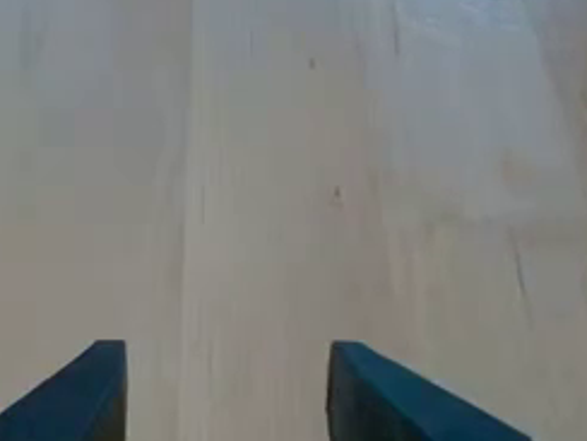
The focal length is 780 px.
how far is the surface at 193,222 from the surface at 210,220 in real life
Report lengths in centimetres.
0.4 centimeters
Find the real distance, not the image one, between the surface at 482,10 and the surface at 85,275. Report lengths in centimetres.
13.3 centimeters
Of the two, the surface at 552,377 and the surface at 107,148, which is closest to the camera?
The surface at 552,377
